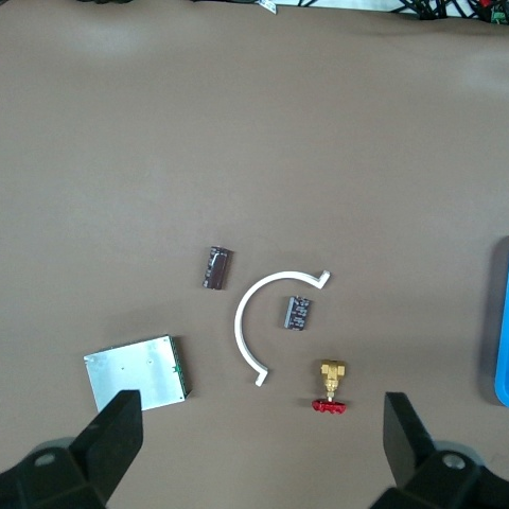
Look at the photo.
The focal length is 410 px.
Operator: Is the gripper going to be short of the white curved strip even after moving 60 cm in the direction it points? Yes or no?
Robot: No.
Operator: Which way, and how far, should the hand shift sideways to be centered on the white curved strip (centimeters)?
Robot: 5.2 cm right.
